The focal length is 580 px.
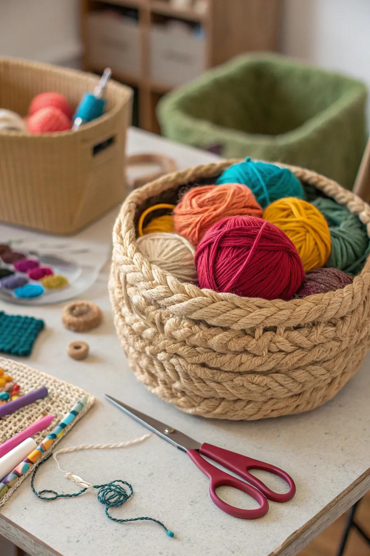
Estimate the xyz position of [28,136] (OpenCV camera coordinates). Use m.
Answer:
(-0.20, -0.18, 0.76)

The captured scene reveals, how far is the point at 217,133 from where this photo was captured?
138cm

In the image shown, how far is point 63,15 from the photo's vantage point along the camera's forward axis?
2320 mm

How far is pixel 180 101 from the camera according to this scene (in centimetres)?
157

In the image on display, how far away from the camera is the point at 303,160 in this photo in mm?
1421

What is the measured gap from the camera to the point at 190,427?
1.85ft

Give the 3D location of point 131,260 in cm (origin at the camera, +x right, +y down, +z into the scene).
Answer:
(-5, -2, 52)

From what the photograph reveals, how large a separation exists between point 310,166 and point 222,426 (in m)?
1.02

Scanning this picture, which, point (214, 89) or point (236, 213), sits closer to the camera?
point (236, 213)

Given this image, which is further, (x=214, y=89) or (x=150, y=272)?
(x=214, y=89)

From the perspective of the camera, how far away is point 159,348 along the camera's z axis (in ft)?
1.70

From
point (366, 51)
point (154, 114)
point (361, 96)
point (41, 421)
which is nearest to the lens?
point (41, 421)

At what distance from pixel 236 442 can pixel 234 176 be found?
0.28 m

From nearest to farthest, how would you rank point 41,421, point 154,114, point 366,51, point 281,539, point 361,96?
point 281,539, point 41,421, point 361,96, point 366,51, point 154,114

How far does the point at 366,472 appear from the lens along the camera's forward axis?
0.52 meters

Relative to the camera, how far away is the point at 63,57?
2375 mm

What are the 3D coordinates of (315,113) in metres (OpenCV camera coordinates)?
(0.40, -0.50, 1.78)

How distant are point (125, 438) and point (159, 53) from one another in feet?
6.40

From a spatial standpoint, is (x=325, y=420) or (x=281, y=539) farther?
(x=325, y=420)

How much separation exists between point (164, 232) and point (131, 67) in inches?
75.3

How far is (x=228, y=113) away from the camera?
1.77m

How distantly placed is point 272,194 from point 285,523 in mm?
334

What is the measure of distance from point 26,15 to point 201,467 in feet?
6.88
